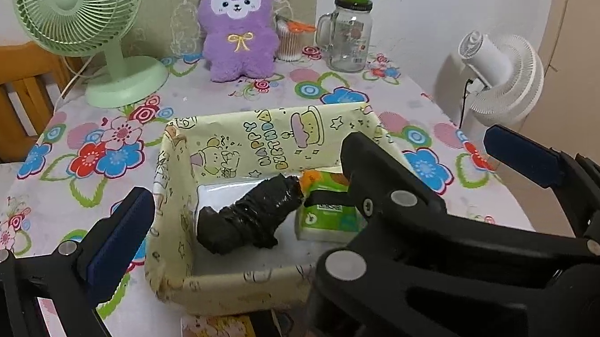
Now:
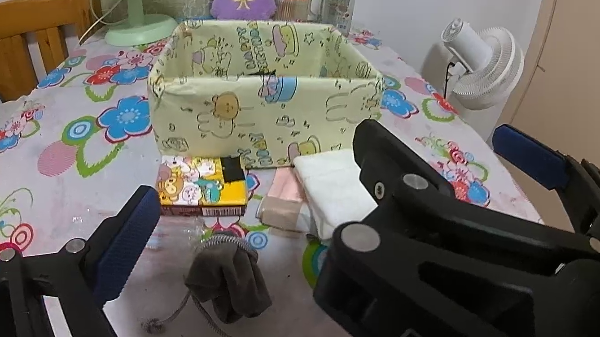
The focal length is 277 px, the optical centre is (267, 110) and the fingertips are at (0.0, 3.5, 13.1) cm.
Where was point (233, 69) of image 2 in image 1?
[243, 168]
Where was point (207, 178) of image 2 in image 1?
out of view
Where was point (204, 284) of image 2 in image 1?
out of view
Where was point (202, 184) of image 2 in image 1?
out of view
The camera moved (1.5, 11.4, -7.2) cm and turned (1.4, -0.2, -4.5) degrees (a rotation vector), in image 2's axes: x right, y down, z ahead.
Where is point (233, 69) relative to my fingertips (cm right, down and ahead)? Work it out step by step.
Match in image 1: (243, 168)
Lens distortion: small
With the camera's turn undone = (243, 168) rotated by (-1.4, 0.2, 4.5) degrees = (239, 173)
Parallax in y = 173 − 69 = 104 px
Pixels from centre = 173 − 110 = 63 px
Depth = (focal length × move down − pixels from centre × move ahead) ÷ parallax = (277 × 11.4 − 63 × (-7.2)) ÷ 104 = (3157.8 − (-453.6)) ÷ 104 = 3611.4 ÷ 104 = 34.7 cm
Right of the camera ≈ -4.4 cm
Down from the camera ≈ -5.2 cm
Offset = (right, down, depth) − fingertips = (-4.4, -5.2, 34.7) − (0.0, 3.5, 13.1) = (-4.4, -8.7, 21.6) cm
Would the fingertips close on that exact spot? no
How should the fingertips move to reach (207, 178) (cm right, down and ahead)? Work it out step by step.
Match in image 1: out of view, so can't triangulate
Estimated depth ≈ 21.6 cm
Right of the camera ≈ -4.9 cm
Down from the camera ≈ 5.5 cm
Offset = (right, down, depth) − fingertips = (-4.9, 5.5, 21.6) − (0.0, 3.5, 13.1) = (-4.9, 2.0, 8.5) cm
Would the fingertips close on that exact spot? no
